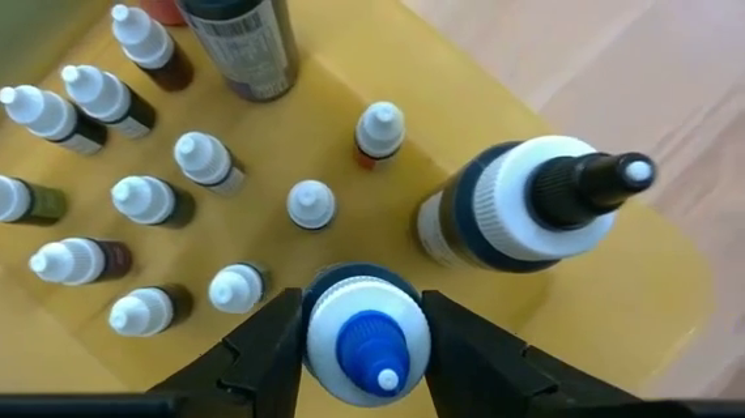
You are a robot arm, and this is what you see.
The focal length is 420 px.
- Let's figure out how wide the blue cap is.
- 1.4 cm
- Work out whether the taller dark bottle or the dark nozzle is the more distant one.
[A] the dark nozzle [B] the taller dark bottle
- B
